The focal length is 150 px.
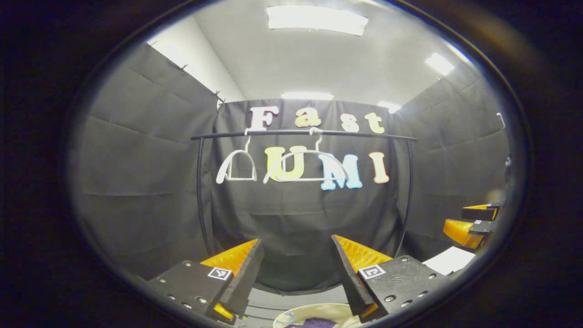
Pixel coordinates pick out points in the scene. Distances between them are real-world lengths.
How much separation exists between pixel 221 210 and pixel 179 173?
0.475 meters

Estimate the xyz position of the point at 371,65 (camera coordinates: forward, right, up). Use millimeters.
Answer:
(1531, 1289, 1810)

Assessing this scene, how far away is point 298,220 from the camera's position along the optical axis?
3.080 ft

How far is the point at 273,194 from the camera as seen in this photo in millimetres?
1030

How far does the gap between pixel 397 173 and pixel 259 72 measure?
8.711ft

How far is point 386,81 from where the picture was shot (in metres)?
1.747

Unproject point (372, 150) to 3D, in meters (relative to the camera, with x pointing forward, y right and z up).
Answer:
(1.092, 0.691, 0.144)

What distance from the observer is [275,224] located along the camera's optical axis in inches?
37.06

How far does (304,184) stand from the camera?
3.358 ft

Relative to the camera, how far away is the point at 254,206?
3.302 feet

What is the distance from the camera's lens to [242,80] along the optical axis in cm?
223.7

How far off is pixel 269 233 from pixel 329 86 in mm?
2788

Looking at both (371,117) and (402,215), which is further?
(371,117)

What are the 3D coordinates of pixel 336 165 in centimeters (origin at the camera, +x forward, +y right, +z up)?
(105.9, 34.4, -0.4)

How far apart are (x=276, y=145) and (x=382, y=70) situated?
7.568 ft

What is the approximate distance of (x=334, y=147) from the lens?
3.708ft

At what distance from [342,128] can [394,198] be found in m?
0.820

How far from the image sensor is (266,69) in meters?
1.982

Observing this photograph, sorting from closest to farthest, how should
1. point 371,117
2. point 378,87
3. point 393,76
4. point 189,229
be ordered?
point 189,229
point 371,117
point 393,76
point 378,87

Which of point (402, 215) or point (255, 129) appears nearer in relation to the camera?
point (402, 215)

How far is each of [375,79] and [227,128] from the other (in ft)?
8.341

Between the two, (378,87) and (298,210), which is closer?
(298,210)

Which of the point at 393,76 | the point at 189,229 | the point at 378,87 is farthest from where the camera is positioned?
the point at 378,87
